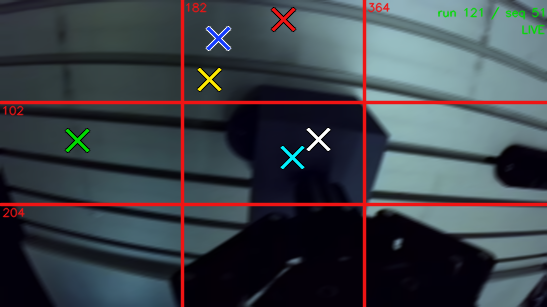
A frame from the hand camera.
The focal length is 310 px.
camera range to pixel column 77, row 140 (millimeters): 248
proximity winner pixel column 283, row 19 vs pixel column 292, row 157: pixel column 292, row 157
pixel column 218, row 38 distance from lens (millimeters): 208
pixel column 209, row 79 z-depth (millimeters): 223
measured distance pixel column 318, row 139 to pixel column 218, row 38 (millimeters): 103
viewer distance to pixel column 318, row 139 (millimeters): 169
